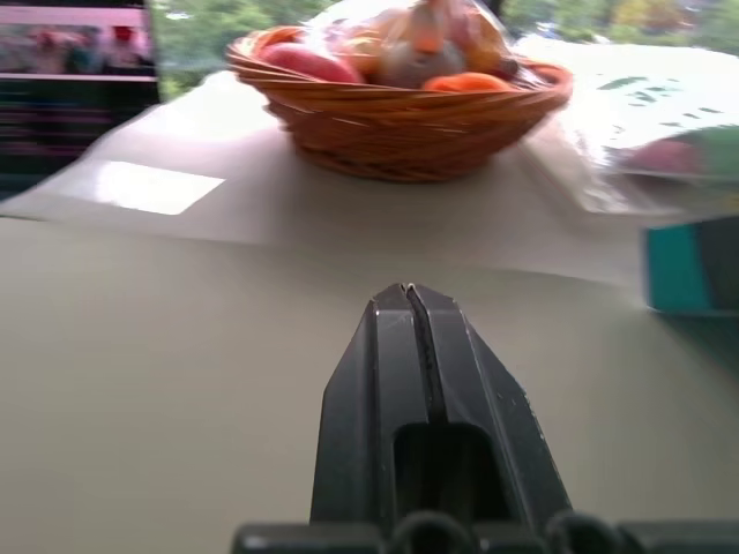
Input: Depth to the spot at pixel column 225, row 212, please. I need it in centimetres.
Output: 29.9 centimetres.
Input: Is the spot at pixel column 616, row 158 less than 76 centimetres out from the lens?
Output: Yes.
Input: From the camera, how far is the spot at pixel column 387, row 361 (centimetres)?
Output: 6.6 centimetres.
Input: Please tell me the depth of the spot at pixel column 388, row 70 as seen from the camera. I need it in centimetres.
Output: 35.6 centimetres.
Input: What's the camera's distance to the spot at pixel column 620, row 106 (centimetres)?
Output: 36.1 centimetres.
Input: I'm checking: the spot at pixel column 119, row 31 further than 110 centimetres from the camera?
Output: No.
